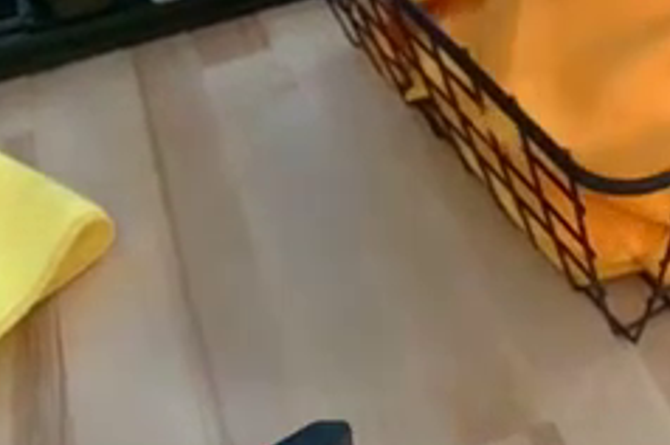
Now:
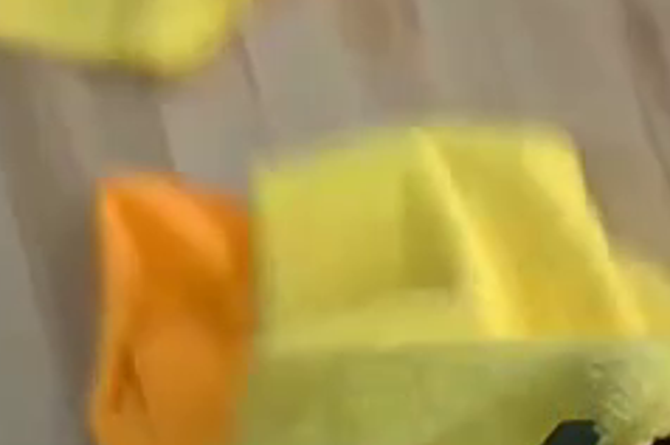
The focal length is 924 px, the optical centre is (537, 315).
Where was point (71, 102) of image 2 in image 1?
out of view
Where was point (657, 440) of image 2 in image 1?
on the gripper
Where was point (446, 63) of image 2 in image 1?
out of view
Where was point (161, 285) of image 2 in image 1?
out of view
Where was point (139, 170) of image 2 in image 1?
out of view
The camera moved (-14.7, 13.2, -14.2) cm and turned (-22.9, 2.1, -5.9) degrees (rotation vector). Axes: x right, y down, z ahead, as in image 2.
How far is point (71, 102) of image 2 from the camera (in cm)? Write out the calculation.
Same point in image 1: out of view, so can't triangulate
Estimated depth ≈ 43.8 cm
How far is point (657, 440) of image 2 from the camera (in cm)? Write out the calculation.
Same point in image 1: it moves with the camera, so can't triangulate
Estimated depth ≈ 9.8 cm
